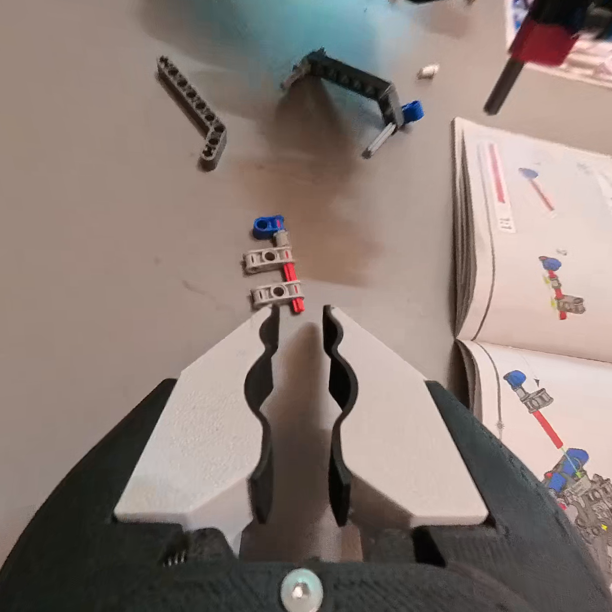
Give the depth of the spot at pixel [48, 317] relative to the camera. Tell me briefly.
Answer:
Around 0.15 m.
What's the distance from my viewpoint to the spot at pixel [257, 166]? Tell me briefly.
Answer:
Somewhere near 0.19 m.
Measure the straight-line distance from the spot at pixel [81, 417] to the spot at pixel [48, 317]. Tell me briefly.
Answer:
~0.04 m
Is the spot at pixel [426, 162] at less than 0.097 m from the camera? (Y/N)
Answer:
N.
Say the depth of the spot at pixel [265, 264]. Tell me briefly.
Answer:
It's roughly 0.17 m from the lens.
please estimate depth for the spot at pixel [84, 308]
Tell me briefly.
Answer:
0.15 m, roughly.
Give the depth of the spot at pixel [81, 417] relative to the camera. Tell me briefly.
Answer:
Its depth is about 0.13 m.
